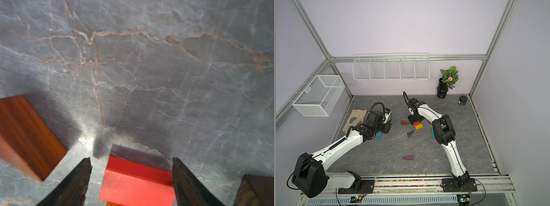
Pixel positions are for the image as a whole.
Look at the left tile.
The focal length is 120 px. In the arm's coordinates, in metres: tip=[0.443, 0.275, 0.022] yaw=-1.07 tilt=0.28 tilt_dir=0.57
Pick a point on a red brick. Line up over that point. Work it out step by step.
Red brick: at (137, 185)
Going straight down, the gripper lands at: (129, 167)
Offset right in the image ≈ 0.006 m
Offset up in the image ≈ -0.010 m
Image right, in the arm's axes = (cos(yaw), sin(yaw)) = (cos(-1.07), sin(-1.07)) = (0.480, -0.877)
Image up, in the arm's axes = (-sin(yaw), cos(yaw)) = (0.877, 0.480)
Move = offset right · image right + offset up · image up = 0.006 · (0.480, -0.877) + (-0.010) · (0.877, 0.480) = (-0.006, -0.010) m
Goal = tip + move = (0.443, 0.275) + (-0.006, -0.010) = (0.437, 0.265) m
Distance to move = √((-0.006)² + (-0.010)²) = 0.012 m
Already lined up (within 0.02 m)? 0.012 < 0.02, so yes
